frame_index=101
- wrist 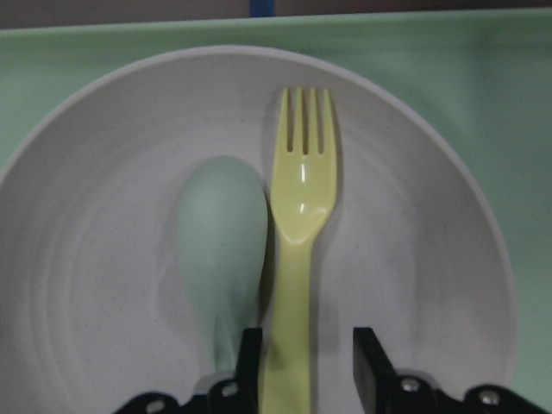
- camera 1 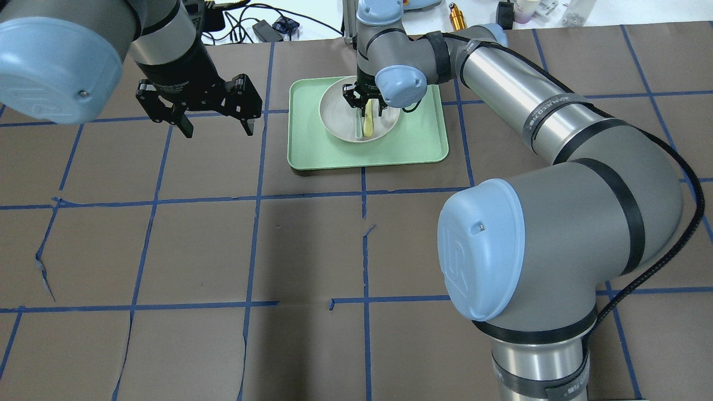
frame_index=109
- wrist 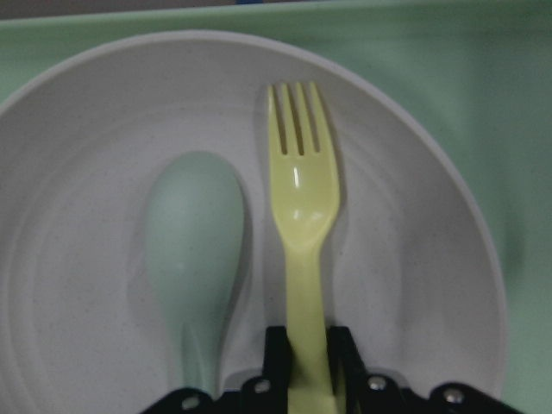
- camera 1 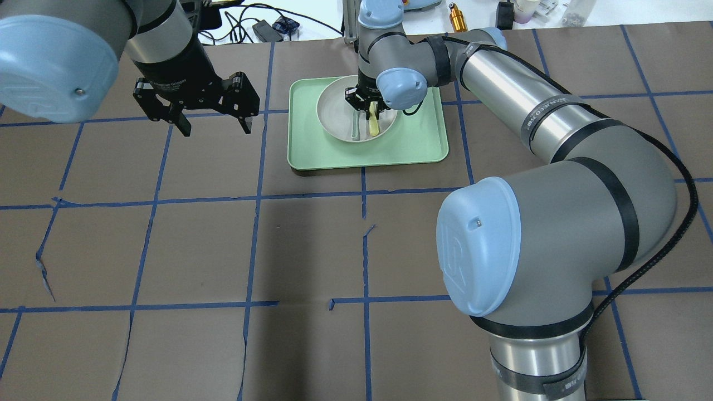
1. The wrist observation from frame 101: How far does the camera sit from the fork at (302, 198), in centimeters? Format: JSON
{"answer_cm": 15.3}
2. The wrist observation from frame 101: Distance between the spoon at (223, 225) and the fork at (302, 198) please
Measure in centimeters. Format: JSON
{"answer_cm": 3.1}
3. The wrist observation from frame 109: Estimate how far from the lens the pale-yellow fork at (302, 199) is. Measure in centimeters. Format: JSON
{"answer_cm": 14.0}
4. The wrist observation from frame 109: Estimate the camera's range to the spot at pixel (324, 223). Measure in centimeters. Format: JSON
{"answer_cm": 14.0}
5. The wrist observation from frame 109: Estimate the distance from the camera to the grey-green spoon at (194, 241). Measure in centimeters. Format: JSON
{"answer_cm": 13.9}
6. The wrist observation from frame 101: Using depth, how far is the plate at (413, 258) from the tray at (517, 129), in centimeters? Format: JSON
{"answer_cm": 6.5}
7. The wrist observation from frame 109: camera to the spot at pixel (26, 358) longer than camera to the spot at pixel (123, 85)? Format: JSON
{"answer": true}
